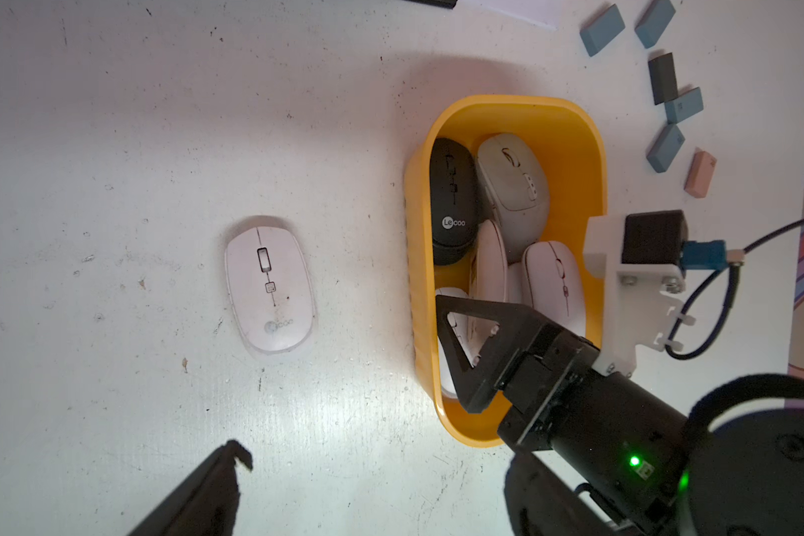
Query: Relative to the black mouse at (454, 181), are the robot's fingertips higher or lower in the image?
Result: lower
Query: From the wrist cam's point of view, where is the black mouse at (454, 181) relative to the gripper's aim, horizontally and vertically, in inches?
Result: right: 2.7 inches / up: 1.2 inches
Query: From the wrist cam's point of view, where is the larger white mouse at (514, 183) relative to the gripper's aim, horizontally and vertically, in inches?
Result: right: 4.7 inches / up: 1.1 inches
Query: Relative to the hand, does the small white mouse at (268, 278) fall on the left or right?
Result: left
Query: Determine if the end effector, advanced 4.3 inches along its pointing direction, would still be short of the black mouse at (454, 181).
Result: yep
